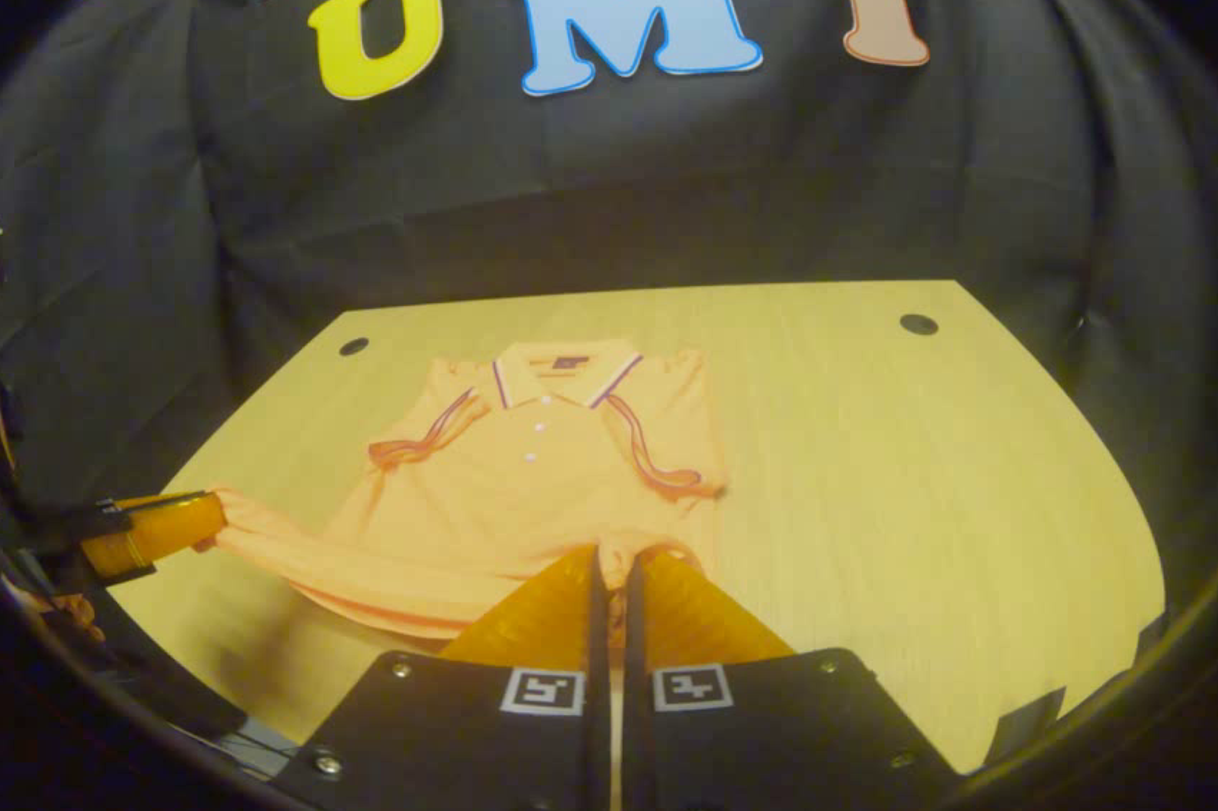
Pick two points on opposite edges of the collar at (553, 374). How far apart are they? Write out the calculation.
Actual size ≈ 15.7 cm
Edges: (496, 376), (627, 372)
Size in pixels = sqrt((627 - 496)^2 + (376 - 372)^2) = 131 px
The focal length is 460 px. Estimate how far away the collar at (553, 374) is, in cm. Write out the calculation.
Depth = focal length * actual size / size in pixels = 460 * 15.7 / 131 = 55.1 cm
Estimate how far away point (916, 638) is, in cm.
19.8
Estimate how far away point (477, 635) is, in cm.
8.4
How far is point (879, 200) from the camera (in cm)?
57.5
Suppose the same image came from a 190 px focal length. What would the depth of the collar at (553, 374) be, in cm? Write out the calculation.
Depth = focal length * actual size / size in pixels = 190 * 15.7 / 131 = 22.8 cm
